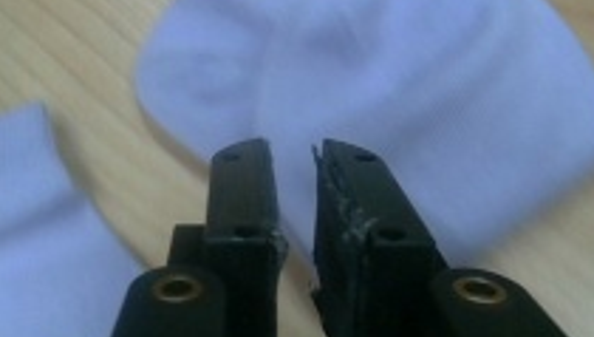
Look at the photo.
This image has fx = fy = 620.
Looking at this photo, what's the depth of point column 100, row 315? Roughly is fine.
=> about 138mm
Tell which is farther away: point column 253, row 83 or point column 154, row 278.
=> point column 253, row 83
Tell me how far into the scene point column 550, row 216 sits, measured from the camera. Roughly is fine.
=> about 158mm
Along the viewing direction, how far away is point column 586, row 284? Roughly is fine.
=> about 151mm
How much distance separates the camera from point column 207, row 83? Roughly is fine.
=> about 162mm
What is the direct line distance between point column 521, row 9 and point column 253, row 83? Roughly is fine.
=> about 67mm
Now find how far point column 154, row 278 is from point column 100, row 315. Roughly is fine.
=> about 75mm
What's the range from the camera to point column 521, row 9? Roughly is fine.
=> about 151mm
